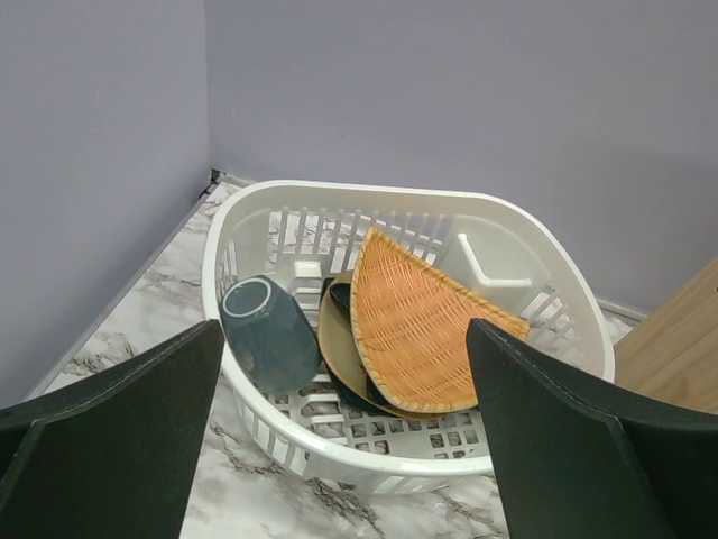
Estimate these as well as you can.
Compare the white slotted plastic basket at (295, 233) and the grey-blue cup: which one is closer to the gripper's fingertips? The grey-blue cup
The white slotted plastic basket at (295, 233) doesn't move. Which way, right or left, does the orange woven wedge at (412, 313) need to travel in the image to reach it? Left
gripper goes 0.33 meters forward, fingertips past the orange woven wedge? True or false? True
